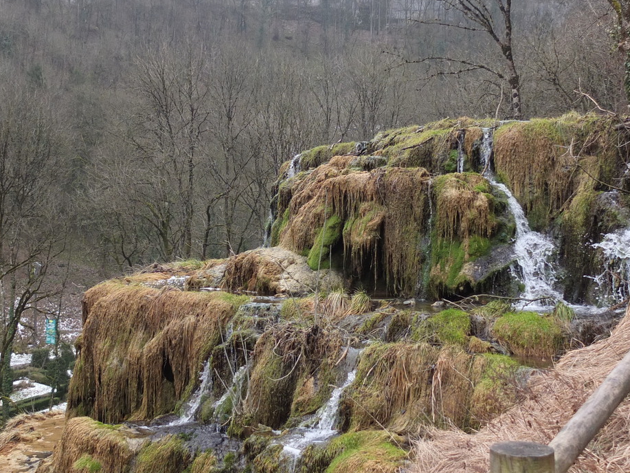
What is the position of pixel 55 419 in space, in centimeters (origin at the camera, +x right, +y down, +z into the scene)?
(-580, 408, 1386)

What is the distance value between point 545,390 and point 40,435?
1101cm

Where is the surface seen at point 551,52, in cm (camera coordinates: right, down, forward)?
(745, -584, 2061)

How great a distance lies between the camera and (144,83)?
24178mm

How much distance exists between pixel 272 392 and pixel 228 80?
67.1 ft

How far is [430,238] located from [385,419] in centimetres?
386

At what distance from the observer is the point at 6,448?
11675 millimetres

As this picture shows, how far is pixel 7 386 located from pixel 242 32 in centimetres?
3578

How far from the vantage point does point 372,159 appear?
11.1 metres

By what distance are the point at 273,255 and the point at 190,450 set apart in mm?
4182

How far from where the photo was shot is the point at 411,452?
443 centimetres

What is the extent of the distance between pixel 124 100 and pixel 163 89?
27.3 feet

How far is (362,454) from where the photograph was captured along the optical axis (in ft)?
15.2

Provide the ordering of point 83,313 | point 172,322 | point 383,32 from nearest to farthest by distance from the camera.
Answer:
point 172,322 → point 83,313 → point 383,32

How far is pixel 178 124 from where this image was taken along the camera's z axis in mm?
24553

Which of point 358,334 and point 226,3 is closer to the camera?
point 358,334

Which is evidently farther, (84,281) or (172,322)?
(84,281)

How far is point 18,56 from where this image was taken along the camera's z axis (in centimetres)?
4109

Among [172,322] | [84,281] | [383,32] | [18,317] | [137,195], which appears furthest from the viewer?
[383,32]

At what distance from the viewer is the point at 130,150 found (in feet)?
86.8

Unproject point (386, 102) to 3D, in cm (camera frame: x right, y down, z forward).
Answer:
(275, -523, 2496)

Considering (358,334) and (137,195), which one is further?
(137,195)

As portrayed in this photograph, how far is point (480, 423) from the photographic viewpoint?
16.0 ft
